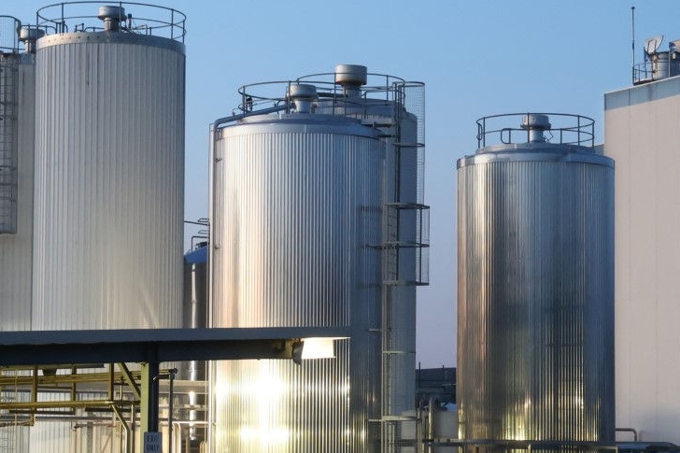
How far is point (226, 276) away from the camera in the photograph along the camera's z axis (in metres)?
37.4

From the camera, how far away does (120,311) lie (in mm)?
39542

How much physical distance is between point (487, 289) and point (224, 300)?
7429mm

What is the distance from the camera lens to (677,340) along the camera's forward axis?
5837 centimetres

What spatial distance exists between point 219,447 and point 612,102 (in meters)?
29.1

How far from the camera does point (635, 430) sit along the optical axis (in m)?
57.9

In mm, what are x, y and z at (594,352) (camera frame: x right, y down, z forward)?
(5976, 2962, 41257)

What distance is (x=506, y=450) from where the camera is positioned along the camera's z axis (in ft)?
134

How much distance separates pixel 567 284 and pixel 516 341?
5.94ft

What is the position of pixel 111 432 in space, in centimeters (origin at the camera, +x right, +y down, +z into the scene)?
(-526, 477, 4110)

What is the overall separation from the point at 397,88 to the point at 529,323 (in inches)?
284

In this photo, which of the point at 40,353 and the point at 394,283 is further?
the point at 394,283

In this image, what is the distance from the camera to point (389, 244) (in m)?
37.9

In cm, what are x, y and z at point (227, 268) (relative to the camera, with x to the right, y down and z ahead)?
(-236, 89, 3738)

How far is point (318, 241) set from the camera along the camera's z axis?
37.1 meters

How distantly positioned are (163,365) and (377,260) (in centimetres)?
756

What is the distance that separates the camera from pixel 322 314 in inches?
1450

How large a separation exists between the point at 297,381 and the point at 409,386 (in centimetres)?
314

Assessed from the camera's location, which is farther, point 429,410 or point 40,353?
point 429,410

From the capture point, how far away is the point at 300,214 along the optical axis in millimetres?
37160

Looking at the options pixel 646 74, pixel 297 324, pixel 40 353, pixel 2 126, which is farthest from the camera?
pixel 646 74

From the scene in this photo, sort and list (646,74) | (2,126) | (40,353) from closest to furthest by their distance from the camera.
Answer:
1. (40,353)
2. (2,126)
3. (646,74)

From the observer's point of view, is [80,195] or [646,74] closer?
[80,195]
